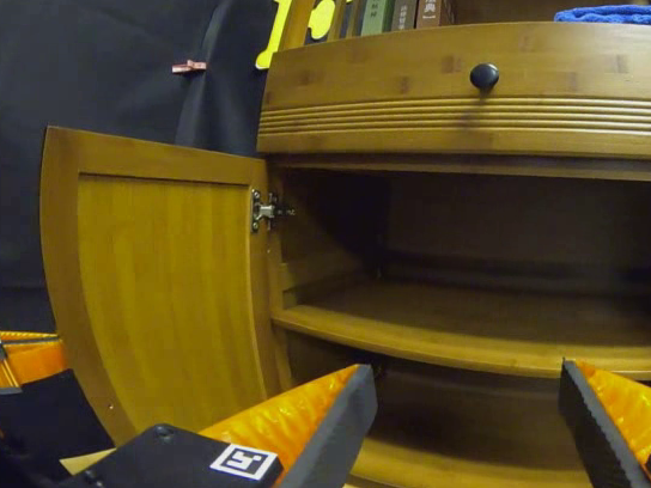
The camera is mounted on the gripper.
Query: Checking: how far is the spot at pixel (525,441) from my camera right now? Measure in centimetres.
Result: About 54.5 cm
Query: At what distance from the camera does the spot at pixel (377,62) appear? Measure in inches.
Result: About 13.0 in
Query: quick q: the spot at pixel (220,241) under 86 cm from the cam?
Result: Yes
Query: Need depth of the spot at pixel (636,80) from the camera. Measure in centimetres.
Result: About 20.3 cm
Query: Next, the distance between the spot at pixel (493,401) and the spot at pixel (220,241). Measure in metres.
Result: About 0.672 m
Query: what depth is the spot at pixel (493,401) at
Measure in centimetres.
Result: About 71.7 cm
